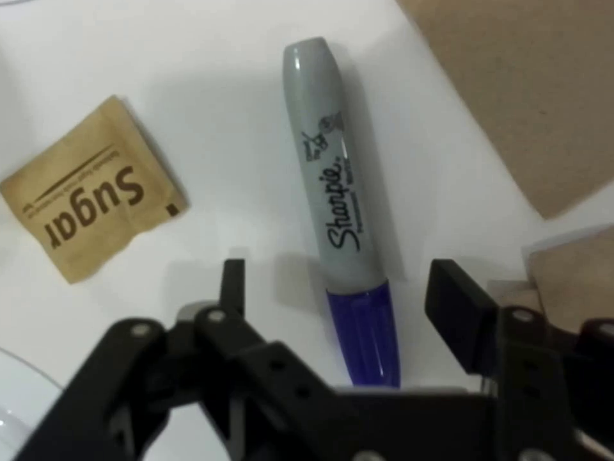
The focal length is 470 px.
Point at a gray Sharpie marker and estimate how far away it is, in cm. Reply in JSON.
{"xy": [336, 198], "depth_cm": 16.1}
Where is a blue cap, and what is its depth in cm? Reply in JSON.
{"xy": [366, 332], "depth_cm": 17.3}
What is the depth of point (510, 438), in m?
0.073
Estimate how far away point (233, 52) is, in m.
0.161
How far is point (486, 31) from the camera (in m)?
0.151
